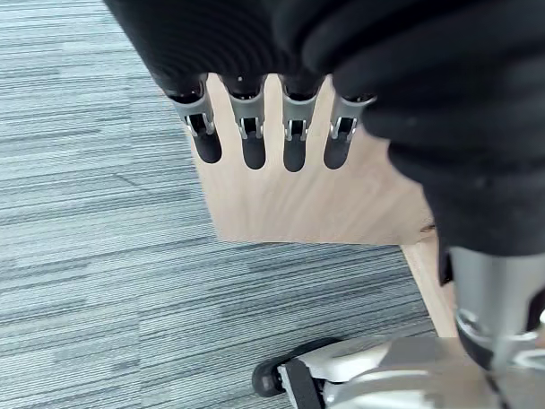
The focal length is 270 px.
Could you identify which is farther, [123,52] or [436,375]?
[123,52]

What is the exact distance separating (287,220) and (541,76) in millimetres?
420

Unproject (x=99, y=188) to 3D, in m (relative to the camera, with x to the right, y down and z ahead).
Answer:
(-0.394, -0.035, 0.640)

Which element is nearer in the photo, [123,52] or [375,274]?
[375,274]

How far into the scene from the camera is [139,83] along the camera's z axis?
31.30 inches

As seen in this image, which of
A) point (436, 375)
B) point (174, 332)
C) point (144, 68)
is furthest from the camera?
point (144, 68)

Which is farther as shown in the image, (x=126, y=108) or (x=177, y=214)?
(x=126, y=108)

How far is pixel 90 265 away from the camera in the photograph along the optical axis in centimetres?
56.0

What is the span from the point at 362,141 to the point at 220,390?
0.486m

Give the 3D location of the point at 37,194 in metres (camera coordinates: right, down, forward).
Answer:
(-0.515, -0.022, 0.620)

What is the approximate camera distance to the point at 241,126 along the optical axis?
14.5 cm

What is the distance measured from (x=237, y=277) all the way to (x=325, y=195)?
301 millimetres

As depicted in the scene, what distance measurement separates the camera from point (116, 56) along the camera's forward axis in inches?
32.87

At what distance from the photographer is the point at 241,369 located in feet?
1.628

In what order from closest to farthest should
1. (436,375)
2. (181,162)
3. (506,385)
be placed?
(506,385) < (436,375) < (181,162)

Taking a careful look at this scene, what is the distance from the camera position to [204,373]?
19.28 inches

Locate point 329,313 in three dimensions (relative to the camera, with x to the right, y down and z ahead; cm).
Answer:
(12.0, 22.9, 55.5)

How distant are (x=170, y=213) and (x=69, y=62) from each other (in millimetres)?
570

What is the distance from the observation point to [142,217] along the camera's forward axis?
0.617 meters

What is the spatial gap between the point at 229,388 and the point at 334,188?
0.410 meters

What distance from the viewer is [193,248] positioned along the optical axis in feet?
1.944

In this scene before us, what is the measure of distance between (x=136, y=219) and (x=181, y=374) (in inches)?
13.03

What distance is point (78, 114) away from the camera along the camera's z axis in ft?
2.395
